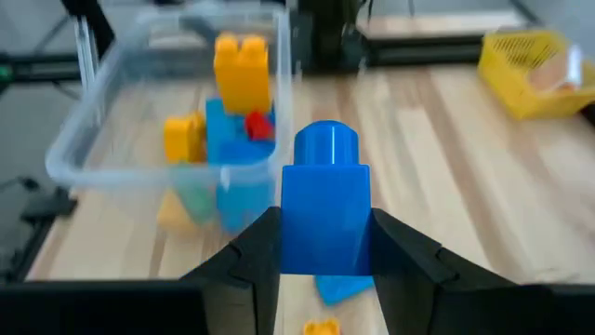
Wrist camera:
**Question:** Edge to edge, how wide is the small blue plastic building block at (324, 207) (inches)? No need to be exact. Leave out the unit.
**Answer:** 1

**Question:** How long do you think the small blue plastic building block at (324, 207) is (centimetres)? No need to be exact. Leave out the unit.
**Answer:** 5

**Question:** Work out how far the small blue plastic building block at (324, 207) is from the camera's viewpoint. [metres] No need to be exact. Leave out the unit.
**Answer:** 0.10

